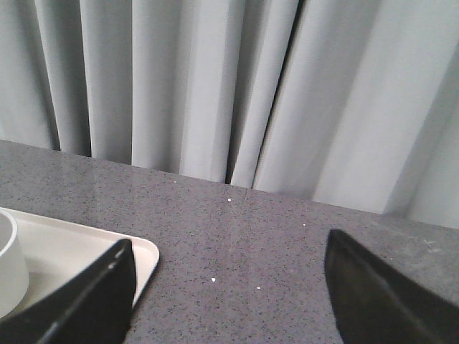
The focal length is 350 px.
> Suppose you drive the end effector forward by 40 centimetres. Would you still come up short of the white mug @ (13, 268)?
no
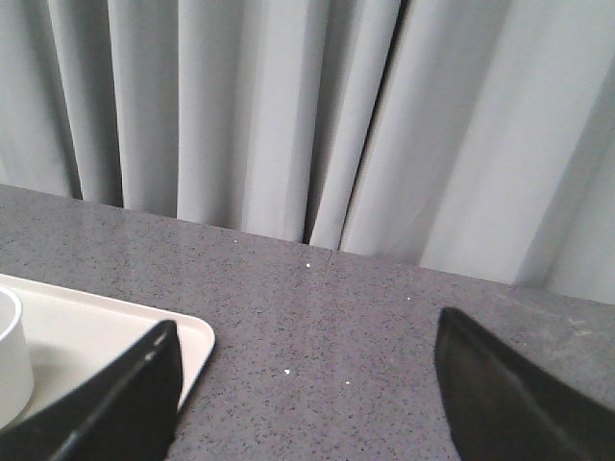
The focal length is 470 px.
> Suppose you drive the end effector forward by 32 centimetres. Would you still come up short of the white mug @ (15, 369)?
no
